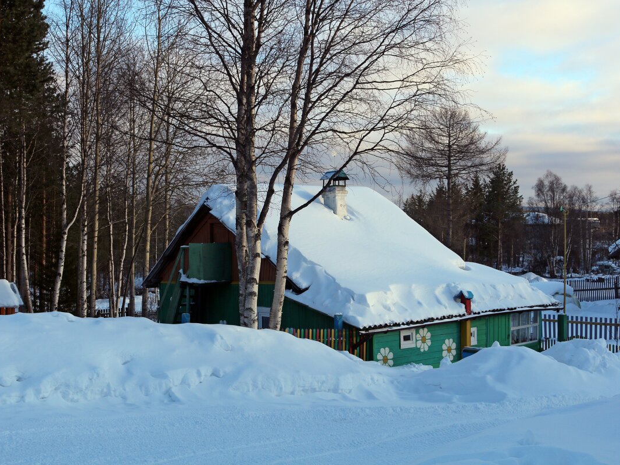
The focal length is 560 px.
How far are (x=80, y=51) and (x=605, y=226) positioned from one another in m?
65.1

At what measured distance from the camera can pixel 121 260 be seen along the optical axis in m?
21.5

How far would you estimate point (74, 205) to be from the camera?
1080 inches

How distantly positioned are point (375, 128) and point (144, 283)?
1178 cm

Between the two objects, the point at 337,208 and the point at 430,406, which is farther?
the point at 337,208

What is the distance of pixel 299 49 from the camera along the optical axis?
1048 cm

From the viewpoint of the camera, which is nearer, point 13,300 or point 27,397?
point 27,397

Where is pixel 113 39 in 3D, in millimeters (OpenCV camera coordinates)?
(-6711, -6583, 19347)

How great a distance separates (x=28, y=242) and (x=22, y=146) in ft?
26.2

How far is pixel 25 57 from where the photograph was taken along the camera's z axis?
53.7ft

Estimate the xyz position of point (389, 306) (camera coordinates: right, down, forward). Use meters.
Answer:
(1.87, 1.74, 13.29)

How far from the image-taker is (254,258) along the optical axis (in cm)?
1036

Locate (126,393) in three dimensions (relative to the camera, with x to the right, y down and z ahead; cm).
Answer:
(-220, 192, 677)

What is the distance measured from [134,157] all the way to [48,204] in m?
9.52

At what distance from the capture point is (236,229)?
1088 centimetres

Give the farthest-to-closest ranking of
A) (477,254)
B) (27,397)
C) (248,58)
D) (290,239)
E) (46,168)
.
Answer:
1. (477,254)
2. (46,168)
3. (290,239)
4. (248,58)
5. (27,397)

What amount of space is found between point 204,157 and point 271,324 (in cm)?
1073

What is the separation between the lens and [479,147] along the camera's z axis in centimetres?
3223

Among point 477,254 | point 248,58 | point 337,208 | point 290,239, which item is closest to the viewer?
point 248,58

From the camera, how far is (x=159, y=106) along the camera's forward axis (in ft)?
32.9

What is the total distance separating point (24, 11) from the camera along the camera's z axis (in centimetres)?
1589

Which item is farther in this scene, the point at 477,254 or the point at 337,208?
the point at 477,254

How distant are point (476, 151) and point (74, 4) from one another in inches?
858
